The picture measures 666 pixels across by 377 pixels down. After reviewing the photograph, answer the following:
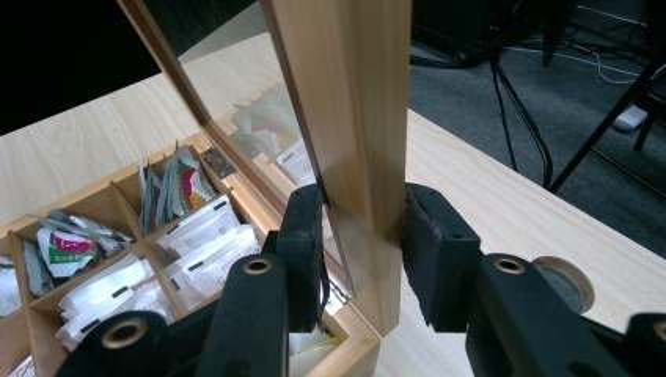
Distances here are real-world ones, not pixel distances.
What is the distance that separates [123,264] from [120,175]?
0.265 ft

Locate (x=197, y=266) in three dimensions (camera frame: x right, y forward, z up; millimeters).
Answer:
(-89, 225, -52)

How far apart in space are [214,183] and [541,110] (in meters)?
1.497

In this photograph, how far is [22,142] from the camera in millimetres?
421

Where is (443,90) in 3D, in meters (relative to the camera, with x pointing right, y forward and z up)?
(0.495, 1.512, 0.434)

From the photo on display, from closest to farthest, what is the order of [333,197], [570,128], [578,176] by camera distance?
[333,197]
[578,176]
[570,128]

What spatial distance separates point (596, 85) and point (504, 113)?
48.5 cm

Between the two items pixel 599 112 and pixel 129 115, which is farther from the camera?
pixel 599 112

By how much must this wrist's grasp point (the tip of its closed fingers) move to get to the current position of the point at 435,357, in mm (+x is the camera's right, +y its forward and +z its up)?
(65, 131, -115)

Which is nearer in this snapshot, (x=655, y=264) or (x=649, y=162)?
(x=655, y=264)

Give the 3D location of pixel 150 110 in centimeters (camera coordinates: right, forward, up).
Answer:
(-24.2, 45.2, 10.3)

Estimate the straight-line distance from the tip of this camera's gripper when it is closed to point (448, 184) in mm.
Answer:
260

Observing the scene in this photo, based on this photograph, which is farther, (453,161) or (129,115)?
(129,115)

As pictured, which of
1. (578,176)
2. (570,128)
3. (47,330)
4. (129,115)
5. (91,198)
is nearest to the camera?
(47,330)

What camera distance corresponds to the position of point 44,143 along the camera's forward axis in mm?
417

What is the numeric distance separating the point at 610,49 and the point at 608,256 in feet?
6.207

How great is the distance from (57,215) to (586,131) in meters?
1.599

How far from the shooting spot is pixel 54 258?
0.780 feet

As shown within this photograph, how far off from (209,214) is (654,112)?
1037 mm

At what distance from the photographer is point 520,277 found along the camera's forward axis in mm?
65

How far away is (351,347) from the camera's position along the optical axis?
0.180m

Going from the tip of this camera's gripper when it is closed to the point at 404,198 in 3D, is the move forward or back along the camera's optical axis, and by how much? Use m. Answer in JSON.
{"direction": "back", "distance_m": 0.027}

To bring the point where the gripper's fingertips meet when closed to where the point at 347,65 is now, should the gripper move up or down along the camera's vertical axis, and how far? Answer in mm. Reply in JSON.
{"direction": "up", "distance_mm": 26}

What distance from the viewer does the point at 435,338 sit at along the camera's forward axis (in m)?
0.252

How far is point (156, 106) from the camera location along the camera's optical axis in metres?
0.458

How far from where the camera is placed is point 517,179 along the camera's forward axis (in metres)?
0.348

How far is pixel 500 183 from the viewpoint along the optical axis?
34.7 cm
